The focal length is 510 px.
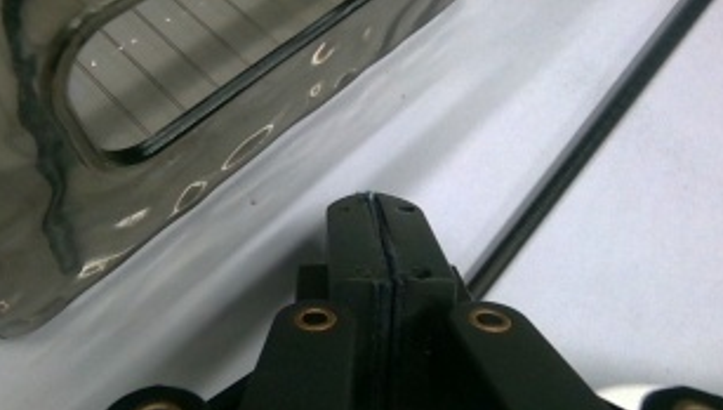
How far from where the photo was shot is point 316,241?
0.386 ft

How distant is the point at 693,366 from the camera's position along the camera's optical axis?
0.119 meters

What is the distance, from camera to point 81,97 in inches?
4.75

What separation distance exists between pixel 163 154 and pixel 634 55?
13.7cm

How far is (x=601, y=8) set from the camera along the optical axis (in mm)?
161

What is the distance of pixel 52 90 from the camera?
58 millimetres

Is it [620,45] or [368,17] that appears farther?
[620,45]

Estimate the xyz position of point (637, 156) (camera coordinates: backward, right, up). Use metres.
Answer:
(-0.140, 0.073, 0.013)

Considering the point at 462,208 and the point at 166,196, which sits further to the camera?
the point at 462,208

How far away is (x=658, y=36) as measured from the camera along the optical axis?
15.9 centimetres

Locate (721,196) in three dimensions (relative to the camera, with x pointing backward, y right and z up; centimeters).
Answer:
(-13.9, 9.3, 0.2)

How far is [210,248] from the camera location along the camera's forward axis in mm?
113

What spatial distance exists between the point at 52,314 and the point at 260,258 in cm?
4.3

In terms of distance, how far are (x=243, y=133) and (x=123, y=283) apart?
0.137 ft

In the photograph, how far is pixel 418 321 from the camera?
7.6 cm

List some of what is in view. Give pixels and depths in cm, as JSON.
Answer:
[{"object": "chopstick", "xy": [604, 118], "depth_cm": 14.4}]

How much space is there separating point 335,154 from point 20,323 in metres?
0.076

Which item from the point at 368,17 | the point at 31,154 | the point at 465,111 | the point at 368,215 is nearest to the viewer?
the point at 31,154
